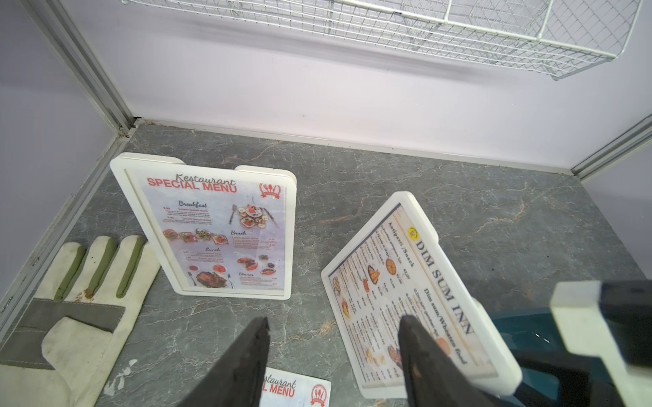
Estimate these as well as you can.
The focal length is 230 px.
**As a diptych made by cutting this image in two, which panel omits the special menu holder at (216, 216), left or right?**
Right

**To move the special menu holder at (216, 216) off the picture by the shortest route, should it be slid right or left?**
Left

